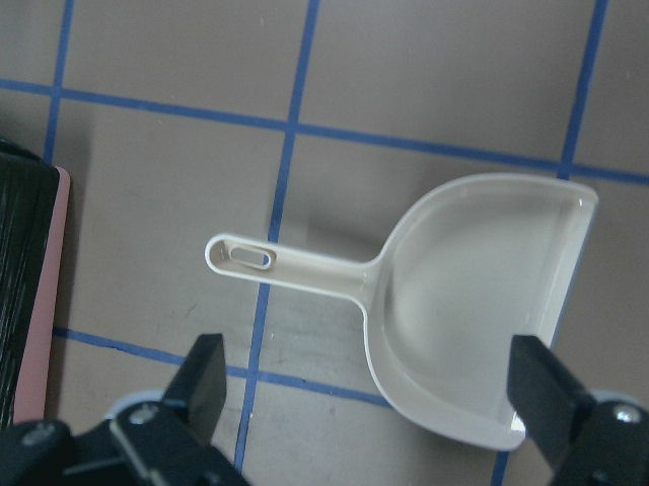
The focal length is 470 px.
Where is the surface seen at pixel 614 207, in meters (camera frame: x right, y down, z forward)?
(0.246, -0.030, 0.404)

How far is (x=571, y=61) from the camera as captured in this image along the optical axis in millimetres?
417

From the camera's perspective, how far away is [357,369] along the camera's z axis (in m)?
0.426

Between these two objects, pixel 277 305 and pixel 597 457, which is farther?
pixel 277 305

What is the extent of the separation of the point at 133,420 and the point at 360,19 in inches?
16.93

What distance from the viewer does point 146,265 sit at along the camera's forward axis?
45.2cm

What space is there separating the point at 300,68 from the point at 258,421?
13.15 inches

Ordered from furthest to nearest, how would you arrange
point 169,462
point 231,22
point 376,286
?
point 231,22
point 376,286
point 169,462

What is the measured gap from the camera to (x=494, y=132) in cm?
42.0

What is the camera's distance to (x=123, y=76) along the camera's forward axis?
18.22 inches

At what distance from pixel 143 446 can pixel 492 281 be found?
37.0 centimetres

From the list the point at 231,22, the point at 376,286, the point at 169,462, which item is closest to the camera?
the point at 169,462

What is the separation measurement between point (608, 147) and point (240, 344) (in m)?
0.374

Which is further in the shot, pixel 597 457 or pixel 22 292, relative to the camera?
pixel 22 292

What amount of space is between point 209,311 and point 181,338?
0.128ft

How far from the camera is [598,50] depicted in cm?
41.5

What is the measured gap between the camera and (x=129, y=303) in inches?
17.84

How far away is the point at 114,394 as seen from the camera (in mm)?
453

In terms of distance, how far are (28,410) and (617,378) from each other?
54.3 cm

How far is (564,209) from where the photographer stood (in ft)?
1.343

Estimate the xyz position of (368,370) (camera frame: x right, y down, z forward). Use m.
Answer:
(0.036, 0.117, 0.426)

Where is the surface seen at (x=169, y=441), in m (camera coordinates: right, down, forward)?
(-0.030, 0.038, 0.089)
